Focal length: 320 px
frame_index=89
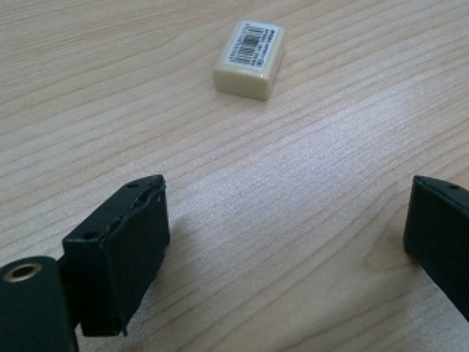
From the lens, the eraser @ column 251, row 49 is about 12.8 centimeters away.
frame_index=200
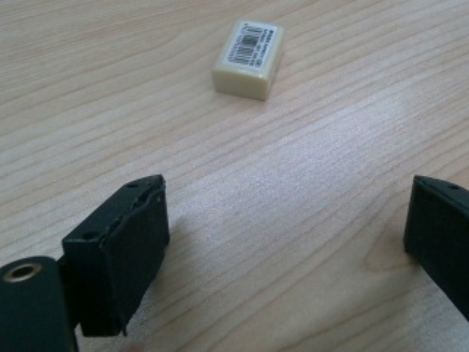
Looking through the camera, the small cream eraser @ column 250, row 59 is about 12.5 centimeters away.
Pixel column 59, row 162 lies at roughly 12.3 centimeters from the camera.
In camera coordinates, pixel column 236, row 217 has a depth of 10.8 centimeters.
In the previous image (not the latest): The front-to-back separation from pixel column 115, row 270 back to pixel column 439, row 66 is 7.1 centimeters.
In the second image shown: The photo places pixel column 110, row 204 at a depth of 7.5 centimeters.
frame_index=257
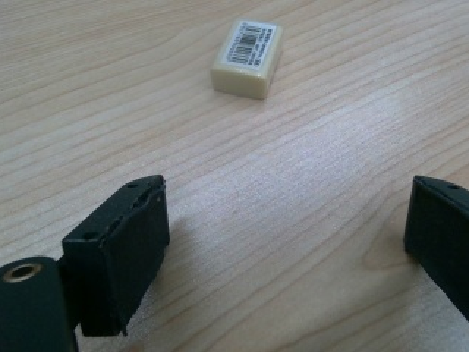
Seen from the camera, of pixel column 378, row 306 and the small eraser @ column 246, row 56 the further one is the small eraser @ column 246, row 56.
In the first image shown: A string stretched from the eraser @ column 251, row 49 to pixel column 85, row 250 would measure 9.9 centimeters.
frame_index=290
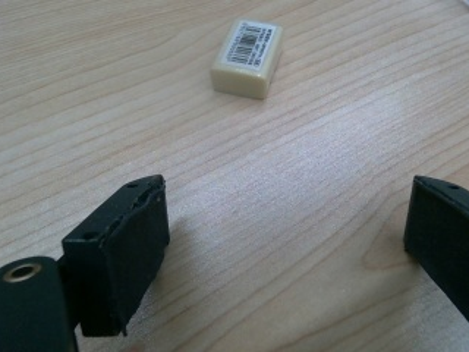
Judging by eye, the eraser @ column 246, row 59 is 12.5 centimeters from the camera.
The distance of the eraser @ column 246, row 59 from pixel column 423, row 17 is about 10.1 centimeters.
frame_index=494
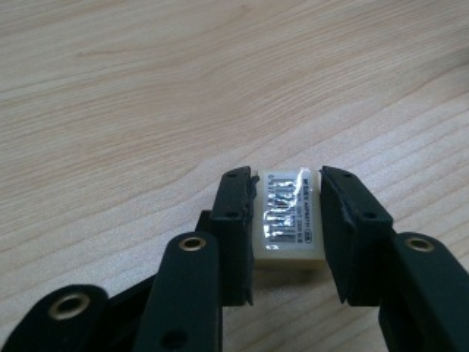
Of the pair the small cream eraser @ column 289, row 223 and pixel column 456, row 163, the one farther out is pixel column 456, row 163.
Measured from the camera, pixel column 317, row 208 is 9.4 centimeters away.
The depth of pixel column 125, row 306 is 6.6 centimeters.
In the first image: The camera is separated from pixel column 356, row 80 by 13.5 centimeters.
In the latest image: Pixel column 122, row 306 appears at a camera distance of 6.6 centimeters.
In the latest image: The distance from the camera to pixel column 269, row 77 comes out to 15.4 centimeters.
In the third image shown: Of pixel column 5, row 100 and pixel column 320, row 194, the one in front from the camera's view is pixel column 320, row 194.
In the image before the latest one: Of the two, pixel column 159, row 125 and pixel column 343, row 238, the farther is pixel column 159, row 125.
